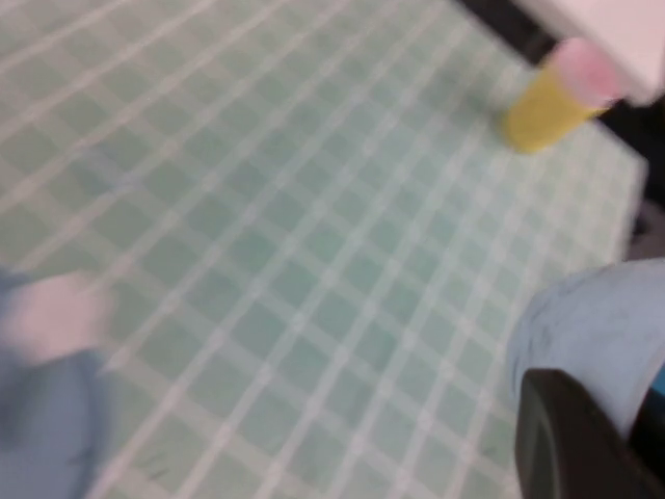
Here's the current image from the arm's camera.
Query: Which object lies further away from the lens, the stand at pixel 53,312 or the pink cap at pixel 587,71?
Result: The pink cap.
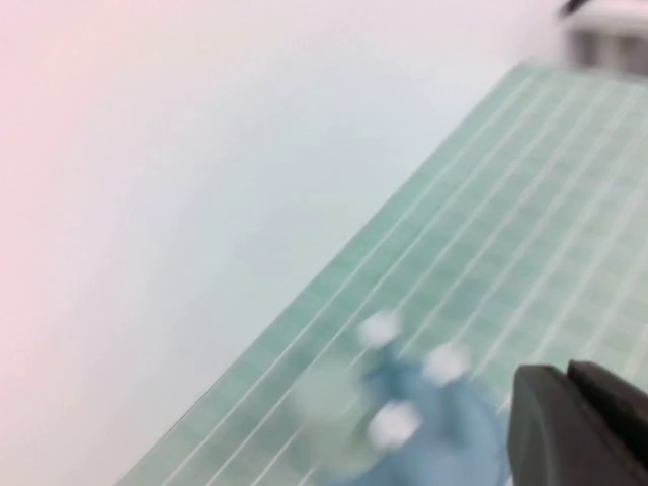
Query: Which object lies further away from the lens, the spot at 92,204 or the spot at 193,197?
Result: The spot at 193,197.
